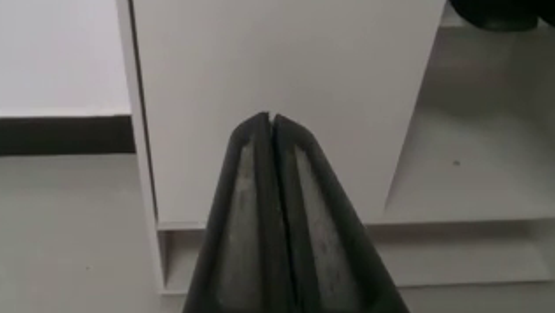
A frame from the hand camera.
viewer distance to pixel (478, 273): 0.848 metres
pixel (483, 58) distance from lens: 0.944 metres
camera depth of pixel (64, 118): 0.910 metres
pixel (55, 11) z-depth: 0.790 metres
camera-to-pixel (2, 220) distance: 0.854 metres
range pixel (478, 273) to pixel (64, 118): 0.676 metres
